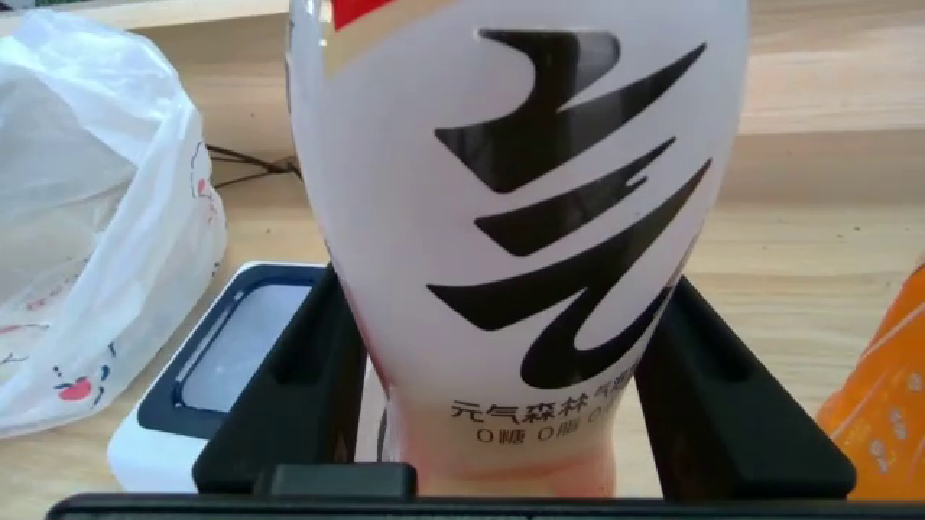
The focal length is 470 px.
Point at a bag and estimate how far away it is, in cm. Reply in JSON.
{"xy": [84, 301], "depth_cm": 24.9}
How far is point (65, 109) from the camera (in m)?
0.365
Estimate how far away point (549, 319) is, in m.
0.071
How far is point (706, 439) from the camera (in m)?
0.073
